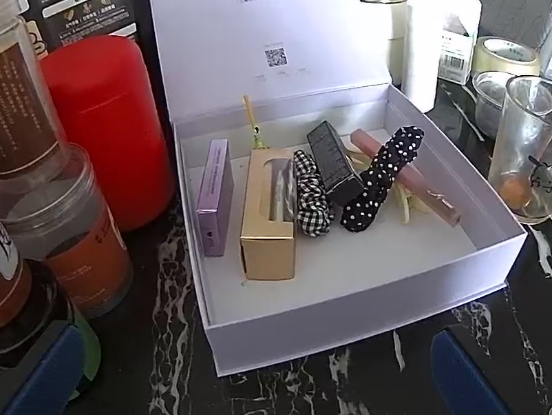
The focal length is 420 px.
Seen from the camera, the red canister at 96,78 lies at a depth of 27.4 cm.
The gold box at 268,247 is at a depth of 28.3 cm.
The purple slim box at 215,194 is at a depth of 30.7 cm.
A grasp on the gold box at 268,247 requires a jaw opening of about 3.6 cm.
